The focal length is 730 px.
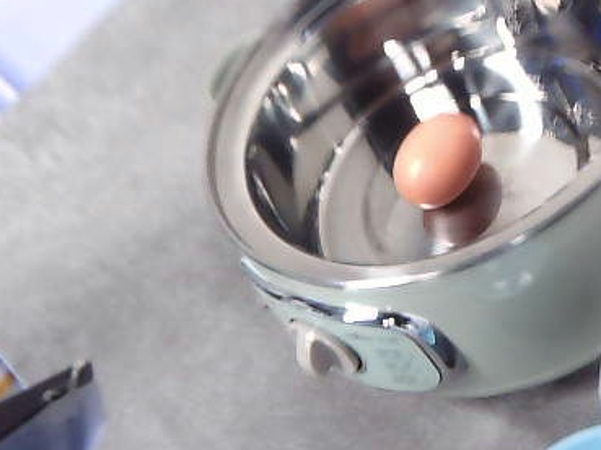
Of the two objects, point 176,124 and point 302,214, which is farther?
point 176,124

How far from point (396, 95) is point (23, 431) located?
0.370 meters

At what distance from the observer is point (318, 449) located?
16.41 inches

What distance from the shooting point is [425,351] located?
0.311m

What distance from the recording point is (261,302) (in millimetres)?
501

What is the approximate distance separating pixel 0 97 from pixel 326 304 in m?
1.262

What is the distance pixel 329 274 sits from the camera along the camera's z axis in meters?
0.313

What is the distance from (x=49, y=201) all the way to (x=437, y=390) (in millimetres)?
454

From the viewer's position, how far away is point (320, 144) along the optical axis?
1.432 feet

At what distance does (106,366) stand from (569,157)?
34.5 centimetres

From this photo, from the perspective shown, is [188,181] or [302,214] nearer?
[302,214]

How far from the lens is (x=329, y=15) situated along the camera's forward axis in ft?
1.384

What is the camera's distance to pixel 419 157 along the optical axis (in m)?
0.385

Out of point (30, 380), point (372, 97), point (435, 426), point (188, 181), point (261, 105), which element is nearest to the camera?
point (435, 426)

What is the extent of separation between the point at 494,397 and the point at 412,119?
0.172m

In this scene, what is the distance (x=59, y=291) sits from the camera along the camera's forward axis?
605mm

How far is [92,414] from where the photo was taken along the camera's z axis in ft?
0.404

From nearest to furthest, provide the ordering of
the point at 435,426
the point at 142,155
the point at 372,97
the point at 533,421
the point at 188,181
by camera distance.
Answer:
the point at 533,421 < the point at 435,426 < the point at 372,97 < the point at 188,181 < the point at 142,155

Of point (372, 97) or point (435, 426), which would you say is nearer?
point (435, 426)

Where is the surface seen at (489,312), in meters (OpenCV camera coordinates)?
(0.078, 0.036, 0.298)

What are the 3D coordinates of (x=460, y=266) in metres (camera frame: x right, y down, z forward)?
(0.062, 0.016, 0.281)

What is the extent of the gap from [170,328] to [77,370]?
0.410m

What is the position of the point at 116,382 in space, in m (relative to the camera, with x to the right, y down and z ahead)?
(-0.127, 0.109, 0.520)
